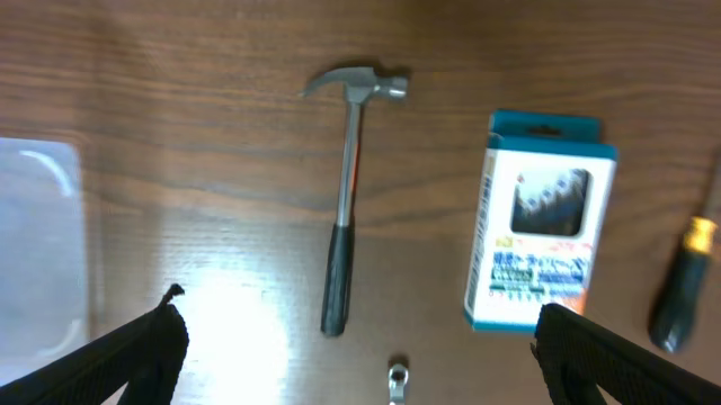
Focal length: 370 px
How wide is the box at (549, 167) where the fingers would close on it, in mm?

79 mm

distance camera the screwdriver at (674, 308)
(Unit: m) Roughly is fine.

0.26 m

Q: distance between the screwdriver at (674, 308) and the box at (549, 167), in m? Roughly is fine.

0.15 m

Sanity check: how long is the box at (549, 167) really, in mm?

147 mm

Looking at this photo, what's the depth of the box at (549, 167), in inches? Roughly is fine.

9 in

